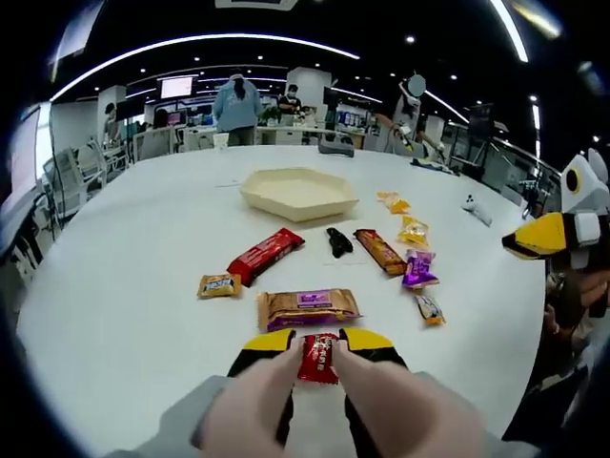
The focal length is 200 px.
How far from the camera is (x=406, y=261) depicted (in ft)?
0.785

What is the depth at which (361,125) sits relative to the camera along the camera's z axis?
485.9 cm

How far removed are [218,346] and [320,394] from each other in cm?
8.4

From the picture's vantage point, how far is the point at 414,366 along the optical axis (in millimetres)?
123

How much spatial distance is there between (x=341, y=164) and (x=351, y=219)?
43.4 centimetres

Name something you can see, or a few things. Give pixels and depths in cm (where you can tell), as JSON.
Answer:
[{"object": "long red bar", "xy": [266, 256], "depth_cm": 20.6}, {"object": "purple packet", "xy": [418, 268], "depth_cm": 20.2}, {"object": "white table", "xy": [134, 287]}, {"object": "small gold packet", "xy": [219, 284], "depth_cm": 17.0}, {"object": "brown-purple wafer pack", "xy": [307, 308], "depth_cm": 15.1}, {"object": "cream hexagonal container", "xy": [297, 195], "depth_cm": 38.0}]

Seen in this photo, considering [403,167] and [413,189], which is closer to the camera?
[413,189]

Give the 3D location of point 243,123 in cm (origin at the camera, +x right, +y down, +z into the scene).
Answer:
(-75.6, -123.6, 190.1)

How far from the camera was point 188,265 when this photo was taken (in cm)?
19.4

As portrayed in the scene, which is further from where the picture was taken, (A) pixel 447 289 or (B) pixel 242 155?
(B) pixel 242 155

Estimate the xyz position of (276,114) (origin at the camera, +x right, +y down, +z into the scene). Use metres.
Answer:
(-0.548, -1.904, 2.734)

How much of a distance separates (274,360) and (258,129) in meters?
2.952

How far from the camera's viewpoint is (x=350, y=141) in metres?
0.863

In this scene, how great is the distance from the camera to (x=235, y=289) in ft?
0.566

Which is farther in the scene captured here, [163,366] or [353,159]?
[353,159]

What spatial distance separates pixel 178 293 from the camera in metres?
0.161

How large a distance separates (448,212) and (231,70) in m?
6.138

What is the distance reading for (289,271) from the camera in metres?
0.209
